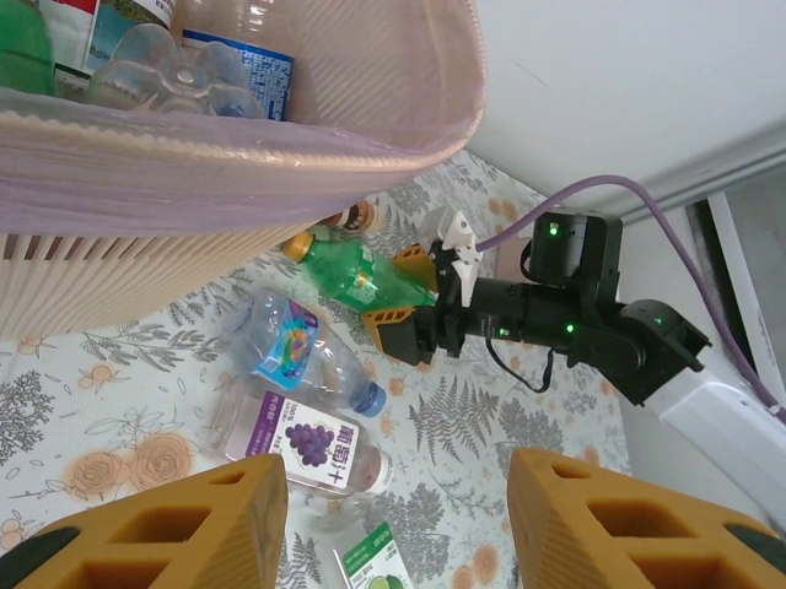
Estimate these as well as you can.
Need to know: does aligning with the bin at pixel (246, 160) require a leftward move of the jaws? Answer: yes
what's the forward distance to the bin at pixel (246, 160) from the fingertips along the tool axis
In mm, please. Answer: around 40 mm
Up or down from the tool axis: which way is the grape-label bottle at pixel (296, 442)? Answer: down
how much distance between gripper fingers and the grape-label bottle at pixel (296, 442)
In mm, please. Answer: around 304 mm
